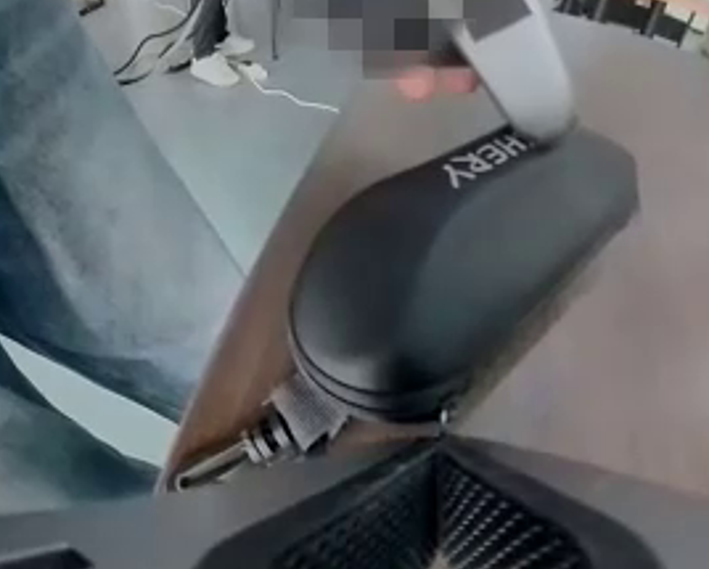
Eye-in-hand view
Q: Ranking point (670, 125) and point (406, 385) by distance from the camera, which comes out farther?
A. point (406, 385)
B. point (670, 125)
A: B
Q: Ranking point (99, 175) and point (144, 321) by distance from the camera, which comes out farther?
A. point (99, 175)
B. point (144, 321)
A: B
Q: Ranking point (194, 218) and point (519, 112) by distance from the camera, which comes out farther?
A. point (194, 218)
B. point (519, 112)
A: A
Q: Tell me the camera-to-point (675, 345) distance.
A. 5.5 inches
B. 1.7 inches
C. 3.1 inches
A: A
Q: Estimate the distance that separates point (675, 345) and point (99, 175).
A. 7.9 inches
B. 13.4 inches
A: B
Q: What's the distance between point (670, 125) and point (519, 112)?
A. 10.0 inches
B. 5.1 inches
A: A
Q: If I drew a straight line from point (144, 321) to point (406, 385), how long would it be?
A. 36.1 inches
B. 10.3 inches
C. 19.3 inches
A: B
